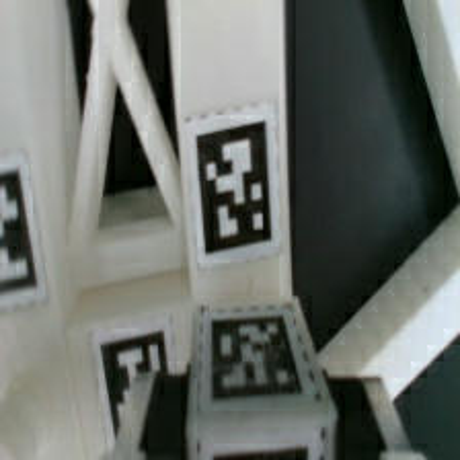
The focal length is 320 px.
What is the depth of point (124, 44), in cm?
9.6
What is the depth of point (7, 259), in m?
0.095
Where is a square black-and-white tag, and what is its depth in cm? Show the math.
Location: (233, 171)
Opposite edges: (191, 188), (277, 183)
Size in pixels = √((277 − 191)² + (188 − 183)²) = 86 px
Real size ≈ 2.4 cm
Depth = focal length × real size ÷ size in pixels = 320 × 2.4 ÷ 86 = 8.9 cm
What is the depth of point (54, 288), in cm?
9.6
